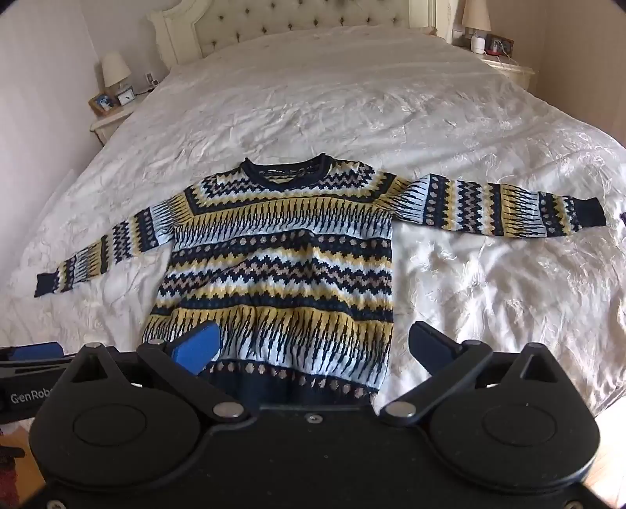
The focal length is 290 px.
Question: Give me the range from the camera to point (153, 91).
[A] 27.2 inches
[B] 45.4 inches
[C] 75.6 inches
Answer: B

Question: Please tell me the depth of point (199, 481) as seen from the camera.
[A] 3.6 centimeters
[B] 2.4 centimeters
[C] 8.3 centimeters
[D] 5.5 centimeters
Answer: A

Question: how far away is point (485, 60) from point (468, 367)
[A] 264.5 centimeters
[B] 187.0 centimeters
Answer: B

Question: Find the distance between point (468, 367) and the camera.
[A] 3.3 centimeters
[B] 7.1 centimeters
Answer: B

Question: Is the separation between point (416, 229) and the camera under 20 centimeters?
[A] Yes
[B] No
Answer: B

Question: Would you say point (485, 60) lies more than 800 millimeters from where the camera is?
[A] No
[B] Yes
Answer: B

